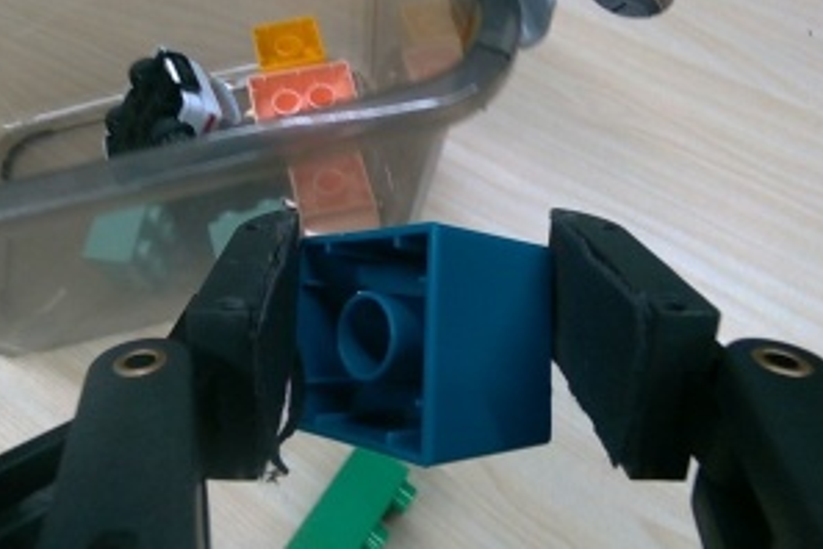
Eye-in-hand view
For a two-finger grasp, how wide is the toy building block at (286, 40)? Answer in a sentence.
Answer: The toy building block at (286, 40) has a width of 1.3 inches.
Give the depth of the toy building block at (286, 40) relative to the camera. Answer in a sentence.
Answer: The toy building block at (286, 40) is at a depth of 11.6 inches.
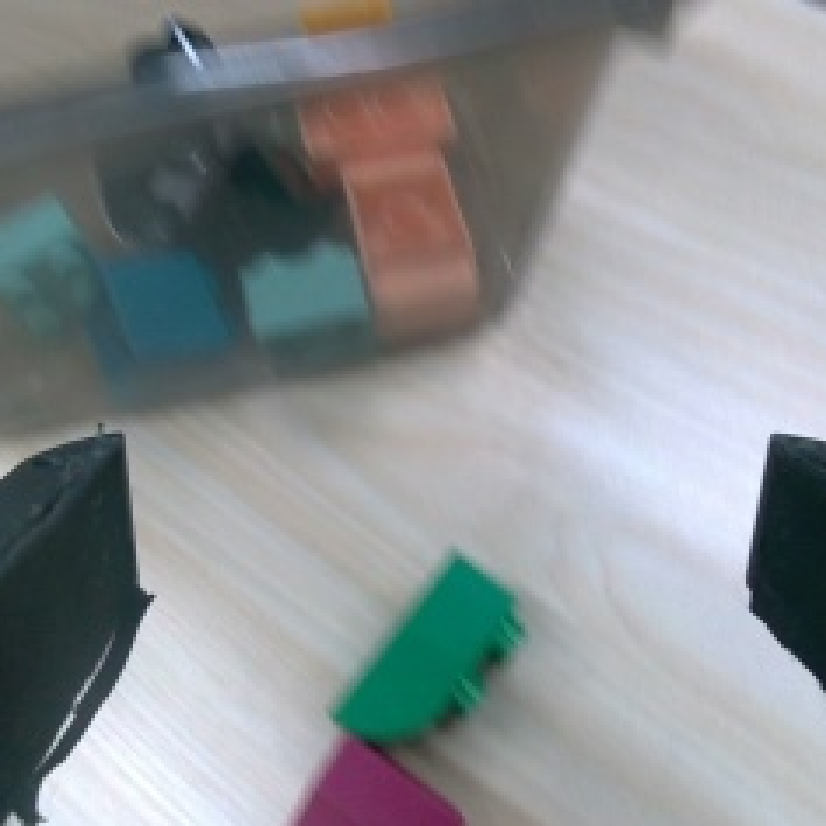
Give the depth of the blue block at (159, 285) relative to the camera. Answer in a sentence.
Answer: The blue block at (159, 285) is at a depth of 6.7 inches.
